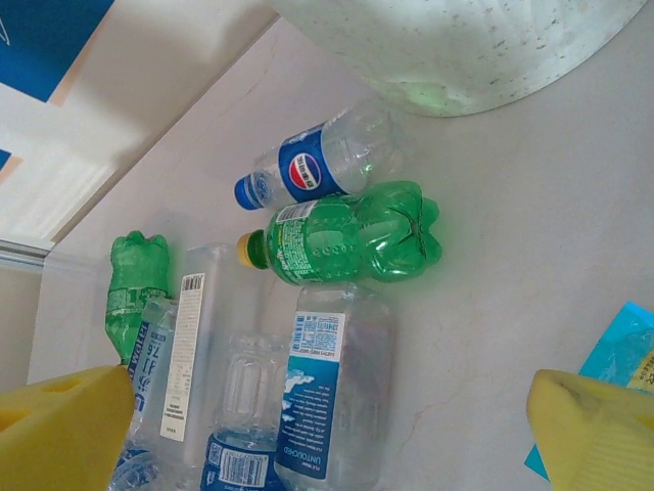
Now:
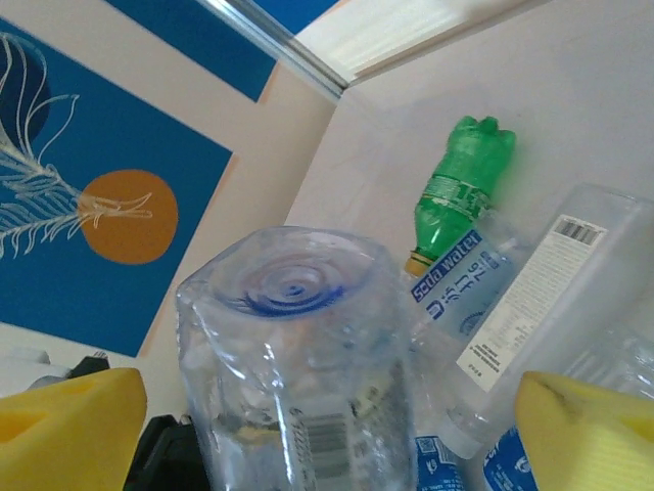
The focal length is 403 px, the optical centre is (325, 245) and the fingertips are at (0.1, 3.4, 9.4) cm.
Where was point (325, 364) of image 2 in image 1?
out of view
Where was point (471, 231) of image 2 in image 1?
[141, 322]
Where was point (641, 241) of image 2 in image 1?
[236, 270]
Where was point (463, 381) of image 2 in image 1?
[170, 445]
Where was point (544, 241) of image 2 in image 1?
[180, 301]
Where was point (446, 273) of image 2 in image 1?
[135, 367]
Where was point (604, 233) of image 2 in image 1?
[204, 276]
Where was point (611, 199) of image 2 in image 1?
[208, 251]
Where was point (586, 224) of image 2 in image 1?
[194, 276]
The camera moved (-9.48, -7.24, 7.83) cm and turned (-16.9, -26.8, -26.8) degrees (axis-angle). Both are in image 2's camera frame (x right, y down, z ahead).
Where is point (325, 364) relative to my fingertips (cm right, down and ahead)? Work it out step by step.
Match in image 1: out of view, so can't triangulate
Estimated depth ~ 8.9 cm
Right of the camera = (x - centre x) * depth / focal length = (325 - 325) * 8.9 / 403 = 0.0 cm
Down from the camera = (y - centre y) * depth / focal length = (364 - 245) * 8.9 / 403 = 2.6 cm
From the fingertips = (right, down, depth) - fingertips = (0.0, 2.6, 8.9) - (0.1, 3.4, 9.4) = (-0.1, -0.8, -0.5) cm
If I closed now, would that point be between the fingertips? yes
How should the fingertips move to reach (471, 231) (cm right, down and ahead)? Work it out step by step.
Match in image 1: (141, 322)
Lens distortion: small
Without the rotation = (141, 322) rotated by (16.9, 26.8, 26.8) degrees = (349, 161)
Disparity in x = 349 - 471 = -122 px
Pixels from centre = 349 - 325 = 24 px
Depth = (focal length * move right - pixels from centre * move ahead) / disparity = (403 * (-9.48) - 24 * 7.83) / (-122) = (-3820.44 - 187.92) / (-122) = -4008.36 / (-122) = 32.9 cm
Right of the camera = (x - centre x) * depth / focal length = (471 - 325) * 32.9 / 403 = 11.9 cm
Down from the camera = (y - centre y) * depth / focal length = (231 - 245) * 32.9 / 403 = -1.1 cm
From the fingertips = (right, down, depth) - fingertips = (11.9, -1.1, 32.9) - (0.1, 3.4, 9.4) = (11.8, -4.5, 23.5) cm
If I closed now, would that point be between the fingertips? no
